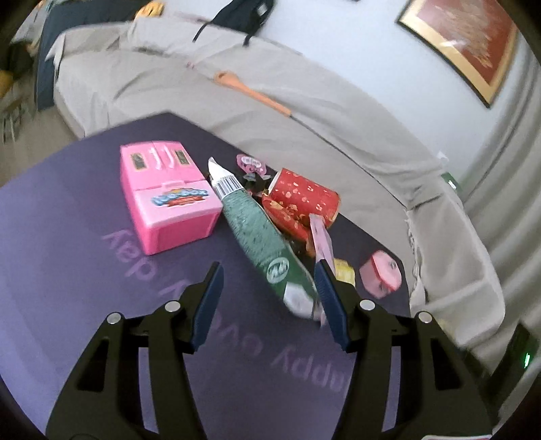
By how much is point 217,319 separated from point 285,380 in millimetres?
79

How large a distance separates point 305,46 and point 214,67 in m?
0.50

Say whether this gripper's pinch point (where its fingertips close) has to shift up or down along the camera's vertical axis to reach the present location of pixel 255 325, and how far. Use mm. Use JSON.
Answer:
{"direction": "down", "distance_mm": 58}

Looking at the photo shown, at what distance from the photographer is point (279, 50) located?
71.8 centimetres

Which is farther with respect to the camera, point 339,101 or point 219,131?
point 339,101

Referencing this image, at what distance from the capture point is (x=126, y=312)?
116mm

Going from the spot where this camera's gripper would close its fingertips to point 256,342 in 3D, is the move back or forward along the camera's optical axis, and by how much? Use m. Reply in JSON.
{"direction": "forward", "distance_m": 0.020}

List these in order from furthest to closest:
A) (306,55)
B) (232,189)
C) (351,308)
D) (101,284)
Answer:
(306,55) → (232,189) → (101,284) → (351,308)

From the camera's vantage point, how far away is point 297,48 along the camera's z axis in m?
0.85

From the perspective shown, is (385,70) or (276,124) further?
(385,70)

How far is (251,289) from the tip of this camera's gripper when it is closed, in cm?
6.6

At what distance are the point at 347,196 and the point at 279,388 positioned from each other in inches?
18.60

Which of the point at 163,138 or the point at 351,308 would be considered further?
the point at 163,138

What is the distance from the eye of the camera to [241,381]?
0.12 metres

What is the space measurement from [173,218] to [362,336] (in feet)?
0.47

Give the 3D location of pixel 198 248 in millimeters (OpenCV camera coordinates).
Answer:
(-67, 30, 189)

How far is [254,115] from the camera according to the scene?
23.75 inches

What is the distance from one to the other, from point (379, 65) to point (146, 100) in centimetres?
106.2

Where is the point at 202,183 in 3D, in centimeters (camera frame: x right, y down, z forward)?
(-6.2, -3.1, 18.6)

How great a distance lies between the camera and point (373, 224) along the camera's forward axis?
49.0 cm

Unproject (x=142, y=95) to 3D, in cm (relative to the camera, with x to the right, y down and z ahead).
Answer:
(-40.3, -38.6, 48.9)

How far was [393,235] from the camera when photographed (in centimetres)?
51.7

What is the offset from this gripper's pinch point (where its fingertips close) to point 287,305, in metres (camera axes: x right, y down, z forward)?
(0.013, 0.026, 0.001)

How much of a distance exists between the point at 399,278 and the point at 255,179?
253mm

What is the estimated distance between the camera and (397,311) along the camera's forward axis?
0.26 m

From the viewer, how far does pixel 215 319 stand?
0.15 metres

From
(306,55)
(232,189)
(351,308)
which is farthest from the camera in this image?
(306,55)
